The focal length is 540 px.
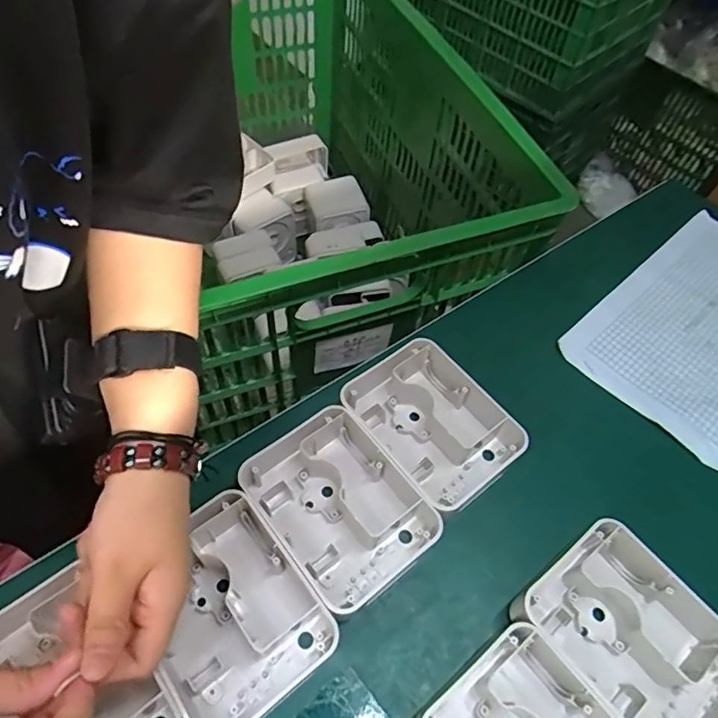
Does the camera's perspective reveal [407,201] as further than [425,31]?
Yes

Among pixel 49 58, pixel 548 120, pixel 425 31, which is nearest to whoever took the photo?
pixel 49 58

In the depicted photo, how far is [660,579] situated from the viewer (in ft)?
1.200

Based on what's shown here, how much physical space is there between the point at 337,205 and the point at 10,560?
68.1 cm

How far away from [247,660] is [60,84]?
33.9 centimetres

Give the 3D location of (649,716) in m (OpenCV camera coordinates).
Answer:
(0.184, 0.226, 0.344)

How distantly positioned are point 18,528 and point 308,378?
0.977ft

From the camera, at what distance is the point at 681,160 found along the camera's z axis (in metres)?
1.379

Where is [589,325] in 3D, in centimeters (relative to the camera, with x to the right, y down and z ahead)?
(22.7, -3.3, 53.5)

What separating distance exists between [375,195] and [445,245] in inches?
19.68

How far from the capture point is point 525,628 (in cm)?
34.2

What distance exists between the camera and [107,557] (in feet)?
0.865

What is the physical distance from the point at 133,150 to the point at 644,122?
4.778 feet

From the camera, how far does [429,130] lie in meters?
0.735

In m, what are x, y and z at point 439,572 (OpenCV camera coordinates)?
(0.059, 0.157, 0.401)

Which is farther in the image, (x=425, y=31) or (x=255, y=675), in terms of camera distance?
(x=425, y=31)

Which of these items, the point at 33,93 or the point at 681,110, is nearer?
the point at 33,93

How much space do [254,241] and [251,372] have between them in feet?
1.162

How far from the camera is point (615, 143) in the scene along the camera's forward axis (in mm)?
1473

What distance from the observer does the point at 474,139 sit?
0.647 meters

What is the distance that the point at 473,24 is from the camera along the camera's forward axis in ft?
4.332

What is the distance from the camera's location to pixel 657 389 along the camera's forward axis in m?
0.496

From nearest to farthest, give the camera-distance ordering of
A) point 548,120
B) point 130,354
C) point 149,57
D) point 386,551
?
point 149,57 < point 130,354 < point 386,551 < point 548,120
